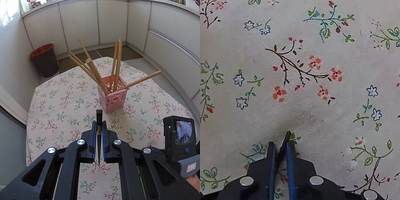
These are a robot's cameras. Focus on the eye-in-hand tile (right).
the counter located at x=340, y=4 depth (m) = 0.138
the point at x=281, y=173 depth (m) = 0.122
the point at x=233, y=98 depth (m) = 0.128
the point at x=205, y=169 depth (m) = 0.121
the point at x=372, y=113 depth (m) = 0.128
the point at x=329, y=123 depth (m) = 0.127
